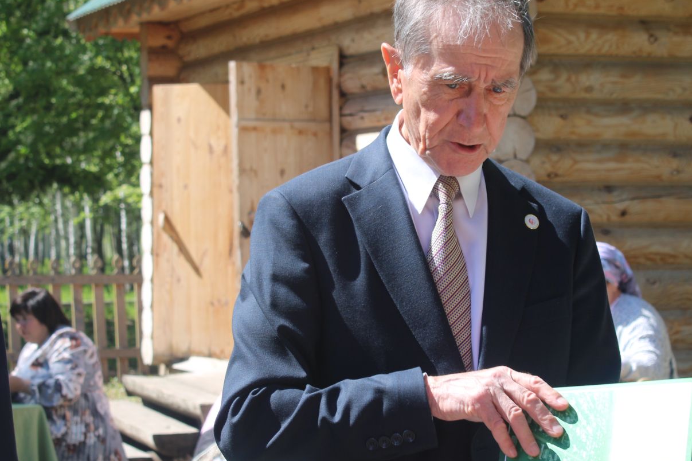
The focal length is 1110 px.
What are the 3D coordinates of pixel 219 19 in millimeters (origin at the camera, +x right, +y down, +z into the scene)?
(-1115, -1856, 9888)

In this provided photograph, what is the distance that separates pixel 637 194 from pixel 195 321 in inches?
168

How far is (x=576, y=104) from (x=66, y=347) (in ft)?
12.7

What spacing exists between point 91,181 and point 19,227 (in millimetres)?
4726

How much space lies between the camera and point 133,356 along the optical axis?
44.0 ft

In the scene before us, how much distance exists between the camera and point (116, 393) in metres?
12.3

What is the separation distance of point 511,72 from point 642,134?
5.71 metres

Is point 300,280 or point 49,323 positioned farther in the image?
point 49,323

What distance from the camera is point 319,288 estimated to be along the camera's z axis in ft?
6.29

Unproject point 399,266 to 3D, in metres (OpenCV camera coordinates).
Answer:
(0.09, 0.06, 1.93)

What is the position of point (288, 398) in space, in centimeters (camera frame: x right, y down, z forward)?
(-9, 27, 180)

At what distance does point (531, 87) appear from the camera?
705 centimetres

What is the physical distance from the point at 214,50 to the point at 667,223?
176 inches

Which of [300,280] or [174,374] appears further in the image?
[174,374]

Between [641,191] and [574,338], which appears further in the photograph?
[641,191]

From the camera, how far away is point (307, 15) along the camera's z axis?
28.7 feet

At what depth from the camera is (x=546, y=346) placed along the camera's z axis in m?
1.97

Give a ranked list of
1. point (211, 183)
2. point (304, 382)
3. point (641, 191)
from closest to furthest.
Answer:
point (304, 382), point (641, 191), point (211, 183)

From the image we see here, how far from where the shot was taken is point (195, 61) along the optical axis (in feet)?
34.2

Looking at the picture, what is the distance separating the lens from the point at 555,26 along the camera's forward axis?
23.5 ft

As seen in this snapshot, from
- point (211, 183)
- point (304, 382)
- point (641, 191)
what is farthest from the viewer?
point (211, 183)

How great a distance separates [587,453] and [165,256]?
8669 millimetres

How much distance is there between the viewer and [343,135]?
853cm
